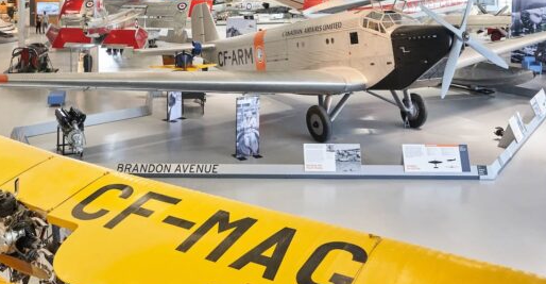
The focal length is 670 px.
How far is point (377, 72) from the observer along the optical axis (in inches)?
505

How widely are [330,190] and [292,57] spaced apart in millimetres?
4777

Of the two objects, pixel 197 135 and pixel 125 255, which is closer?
pixel 125 255

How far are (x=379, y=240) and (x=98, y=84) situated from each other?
818 centimetres

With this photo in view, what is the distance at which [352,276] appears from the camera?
3344mm

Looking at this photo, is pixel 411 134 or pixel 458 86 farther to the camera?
pixel 458 86

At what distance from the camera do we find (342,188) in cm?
1041

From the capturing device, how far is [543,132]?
14.5m

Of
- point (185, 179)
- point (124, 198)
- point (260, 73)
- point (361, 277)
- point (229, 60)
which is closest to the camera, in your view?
point (361, 277)

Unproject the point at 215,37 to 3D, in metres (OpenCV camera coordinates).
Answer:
(-1.60, -2.87, 18.25)

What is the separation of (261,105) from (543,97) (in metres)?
6.48

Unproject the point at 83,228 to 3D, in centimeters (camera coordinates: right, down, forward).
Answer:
(-112, 51, 387)

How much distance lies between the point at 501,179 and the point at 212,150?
16.5 feet

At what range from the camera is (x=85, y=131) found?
13737 millimetres

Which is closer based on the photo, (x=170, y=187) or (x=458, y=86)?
(x=170, y=187)

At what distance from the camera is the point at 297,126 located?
14.9m

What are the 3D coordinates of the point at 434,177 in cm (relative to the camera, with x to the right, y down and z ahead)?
(257, 55, 1095)

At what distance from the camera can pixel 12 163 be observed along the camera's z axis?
491 centimetres

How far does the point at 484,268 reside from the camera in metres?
3.32

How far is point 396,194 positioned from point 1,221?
701cm

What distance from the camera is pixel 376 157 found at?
12285mm

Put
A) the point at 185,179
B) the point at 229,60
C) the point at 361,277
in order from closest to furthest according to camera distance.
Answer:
the point at 361,277 < the point at 185,179 < the point at 229,60

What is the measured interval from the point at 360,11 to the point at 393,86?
167 centimetres
